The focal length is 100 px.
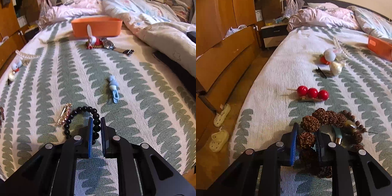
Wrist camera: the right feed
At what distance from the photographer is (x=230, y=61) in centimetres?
66.4

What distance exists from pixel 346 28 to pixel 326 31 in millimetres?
275

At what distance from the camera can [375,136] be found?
113 millimetres

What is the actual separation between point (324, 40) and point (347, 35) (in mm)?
272

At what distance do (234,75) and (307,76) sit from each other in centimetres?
85.0

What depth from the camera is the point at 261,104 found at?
196mm

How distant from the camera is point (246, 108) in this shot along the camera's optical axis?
0.207 m

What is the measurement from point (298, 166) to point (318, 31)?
0.736 meters

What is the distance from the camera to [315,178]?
8.8 cm

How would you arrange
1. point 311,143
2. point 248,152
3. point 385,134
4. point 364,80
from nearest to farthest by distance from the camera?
point 248,152, point 311,143, point 385,134, point 364,80

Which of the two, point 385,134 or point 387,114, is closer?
point 385,134

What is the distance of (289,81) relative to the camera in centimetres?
21.7

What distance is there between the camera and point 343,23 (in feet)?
2.144

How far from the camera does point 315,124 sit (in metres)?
0.100

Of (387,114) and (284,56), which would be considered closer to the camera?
(387,114)

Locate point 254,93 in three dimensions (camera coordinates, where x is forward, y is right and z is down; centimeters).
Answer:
(23.4, -10.0, -1.1)

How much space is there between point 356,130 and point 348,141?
2.2 centimetres

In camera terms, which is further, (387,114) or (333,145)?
(387,114)

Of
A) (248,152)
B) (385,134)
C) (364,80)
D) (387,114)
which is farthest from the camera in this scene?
(364,80)

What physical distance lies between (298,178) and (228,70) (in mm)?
884

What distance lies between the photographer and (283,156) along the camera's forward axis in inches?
2.61

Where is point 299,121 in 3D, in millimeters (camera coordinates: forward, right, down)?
(151, 8, 36)

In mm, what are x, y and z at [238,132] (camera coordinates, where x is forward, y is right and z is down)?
(169, -114, 67)
